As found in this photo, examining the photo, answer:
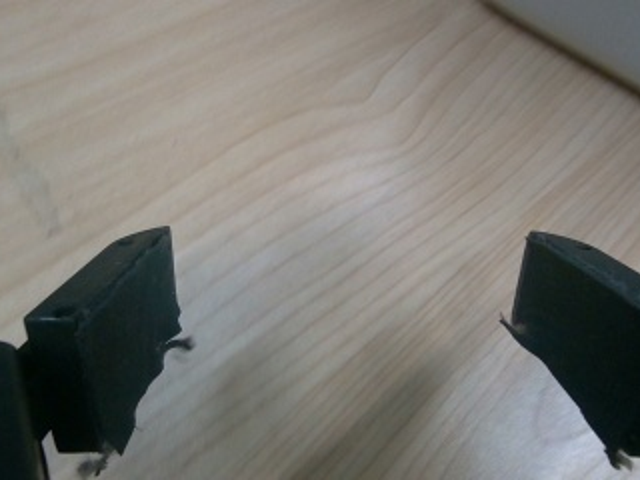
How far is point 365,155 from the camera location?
0.159 meters

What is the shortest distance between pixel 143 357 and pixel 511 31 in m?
0.199

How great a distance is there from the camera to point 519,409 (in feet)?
0.386

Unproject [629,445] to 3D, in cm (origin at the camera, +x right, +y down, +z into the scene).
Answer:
(5.0, 3.3, 7.1)

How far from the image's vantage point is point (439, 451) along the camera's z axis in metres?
0.112

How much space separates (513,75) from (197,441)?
0.583 ft

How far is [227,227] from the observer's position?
14.3 centimetres

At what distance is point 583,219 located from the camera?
0.147 metres

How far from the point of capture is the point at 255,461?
0.363ft

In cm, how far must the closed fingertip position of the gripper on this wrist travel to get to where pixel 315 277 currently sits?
2.3

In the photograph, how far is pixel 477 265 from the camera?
0.453 ft

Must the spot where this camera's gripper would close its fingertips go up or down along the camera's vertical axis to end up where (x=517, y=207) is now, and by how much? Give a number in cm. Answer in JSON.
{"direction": "up", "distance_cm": 1.9}

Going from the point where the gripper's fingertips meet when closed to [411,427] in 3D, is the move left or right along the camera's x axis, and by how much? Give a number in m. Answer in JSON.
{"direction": "right", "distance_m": 0.018}

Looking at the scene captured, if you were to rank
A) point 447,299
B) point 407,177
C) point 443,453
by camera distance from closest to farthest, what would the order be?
point 443,453 < point 447,299 < point 407,177

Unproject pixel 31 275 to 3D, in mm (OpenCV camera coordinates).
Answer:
(-92, 11, 134)

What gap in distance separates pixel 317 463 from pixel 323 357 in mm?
27

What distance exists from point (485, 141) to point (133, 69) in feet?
0.475

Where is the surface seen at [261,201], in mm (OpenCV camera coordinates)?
(-20, -13, 148)

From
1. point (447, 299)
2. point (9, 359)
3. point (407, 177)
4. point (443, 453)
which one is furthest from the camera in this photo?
point (407, 177)

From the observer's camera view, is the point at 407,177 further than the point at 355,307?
Yes

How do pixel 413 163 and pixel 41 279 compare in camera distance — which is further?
pixel 413 163

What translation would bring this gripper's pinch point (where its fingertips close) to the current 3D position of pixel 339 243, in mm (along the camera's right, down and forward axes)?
(0, -7, 27)

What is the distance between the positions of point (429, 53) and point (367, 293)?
11.4 centimetres

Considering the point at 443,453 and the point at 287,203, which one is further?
the point at 287,203

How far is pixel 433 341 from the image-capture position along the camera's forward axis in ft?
0.413

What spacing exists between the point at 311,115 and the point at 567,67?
4.33 inches

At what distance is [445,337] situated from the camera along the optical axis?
0.127 meters
